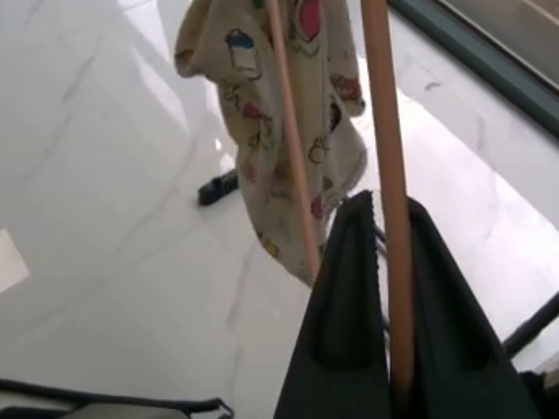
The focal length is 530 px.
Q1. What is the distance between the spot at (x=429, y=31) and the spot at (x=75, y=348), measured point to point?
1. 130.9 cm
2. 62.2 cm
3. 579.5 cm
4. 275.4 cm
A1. 1

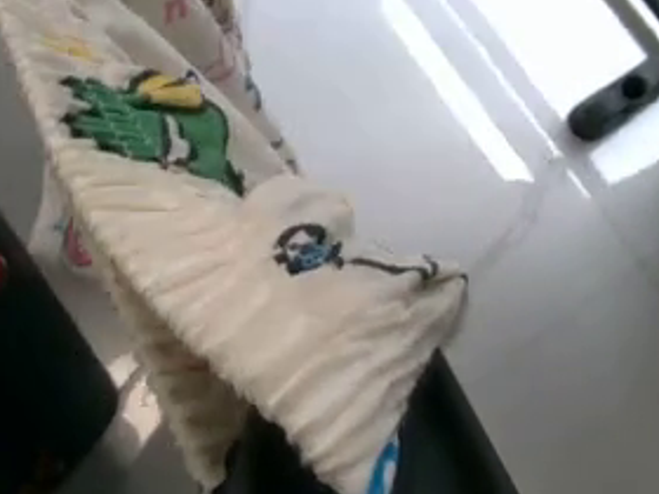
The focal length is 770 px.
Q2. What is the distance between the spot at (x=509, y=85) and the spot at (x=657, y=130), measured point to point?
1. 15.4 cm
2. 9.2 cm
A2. 1

